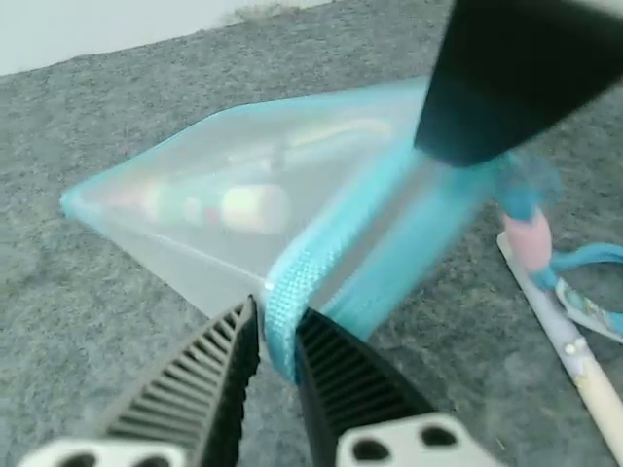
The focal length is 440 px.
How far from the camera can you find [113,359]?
0.685ft

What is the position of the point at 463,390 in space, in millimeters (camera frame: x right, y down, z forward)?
(64, 65, 183)

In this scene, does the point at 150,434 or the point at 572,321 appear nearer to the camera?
the point at 150,434

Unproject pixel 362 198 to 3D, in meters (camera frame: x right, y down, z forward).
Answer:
(0.014, -0.010, 0.119)

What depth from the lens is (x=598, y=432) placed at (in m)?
0.168

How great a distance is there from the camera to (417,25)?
338 mm

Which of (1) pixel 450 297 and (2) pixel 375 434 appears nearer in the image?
(2) pixel 375 434

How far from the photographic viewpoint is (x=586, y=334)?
0.621ft

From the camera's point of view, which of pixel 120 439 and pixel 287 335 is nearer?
pixel 120 439

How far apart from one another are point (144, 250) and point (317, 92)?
159 millimetres

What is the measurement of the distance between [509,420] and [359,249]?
11.1cm

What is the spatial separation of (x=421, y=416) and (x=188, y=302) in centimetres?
16.4

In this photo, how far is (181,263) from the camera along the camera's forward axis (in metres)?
0.221

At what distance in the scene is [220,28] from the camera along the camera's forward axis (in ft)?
1.219

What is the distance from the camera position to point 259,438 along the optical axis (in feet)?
0.598

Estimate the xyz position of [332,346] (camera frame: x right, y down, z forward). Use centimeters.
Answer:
(0.5, 2.5, 9.9)

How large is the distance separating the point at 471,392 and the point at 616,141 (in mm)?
172

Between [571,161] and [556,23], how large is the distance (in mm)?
214

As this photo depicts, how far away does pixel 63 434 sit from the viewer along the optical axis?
19.0 cm

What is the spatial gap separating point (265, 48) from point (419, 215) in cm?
26.7

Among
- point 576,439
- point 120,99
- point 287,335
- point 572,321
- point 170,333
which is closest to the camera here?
point 287,335

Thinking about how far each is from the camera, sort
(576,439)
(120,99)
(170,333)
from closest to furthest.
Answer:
(576,439) < (170,333) < (120,99)

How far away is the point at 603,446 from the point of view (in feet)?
0.541
